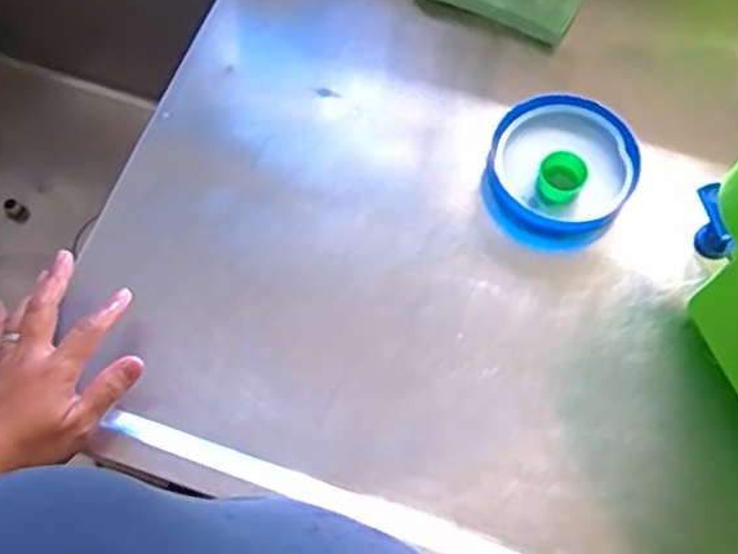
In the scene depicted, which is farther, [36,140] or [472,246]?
[36,140]

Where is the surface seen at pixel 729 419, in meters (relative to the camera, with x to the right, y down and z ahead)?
(0.275, 0.108, 0.612)

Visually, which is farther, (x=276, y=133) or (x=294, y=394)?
(x=276, y=133)

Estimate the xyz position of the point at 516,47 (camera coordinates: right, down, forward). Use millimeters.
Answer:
(139, -216, 750)

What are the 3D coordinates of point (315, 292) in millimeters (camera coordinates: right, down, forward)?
(-43, 12, 641)

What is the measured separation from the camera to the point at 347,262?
0.653m

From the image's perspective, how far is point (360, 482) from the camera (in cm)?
58.2

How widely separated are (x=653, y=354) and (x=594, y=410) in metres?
0.066

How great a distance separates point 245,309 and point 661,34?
1.561 feet

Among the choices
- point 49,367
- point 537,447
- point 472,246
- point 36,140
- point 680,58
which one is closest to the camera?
point 49,367

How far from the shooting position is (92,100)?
1.231 m

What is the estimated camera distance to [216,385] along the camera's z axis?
61.3 centimetres

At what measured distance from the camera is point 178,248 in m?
0.646

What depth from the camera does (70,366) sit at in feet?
1.804

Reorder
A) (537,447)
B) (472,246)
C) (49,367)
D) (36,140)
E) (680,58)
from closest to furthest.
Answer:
(49,367) → (537,447) → (472,246) → (680,58) → (36,140)

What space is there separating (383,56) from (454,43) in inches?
2.79

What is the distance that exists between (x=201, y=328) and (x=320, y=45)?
287 millimetres

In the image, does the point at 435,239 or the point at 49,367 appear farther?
the point at 435,239

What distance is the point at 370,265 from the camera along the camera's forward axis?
65.2 cm

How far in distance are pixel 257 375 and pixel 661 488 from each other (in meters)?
0.312

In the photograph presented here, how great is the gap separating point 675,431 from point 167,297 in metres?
0.406

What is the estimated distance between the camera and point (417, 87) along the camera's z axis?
28.62 inches

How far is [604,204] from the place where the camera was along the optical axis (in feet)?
2.164
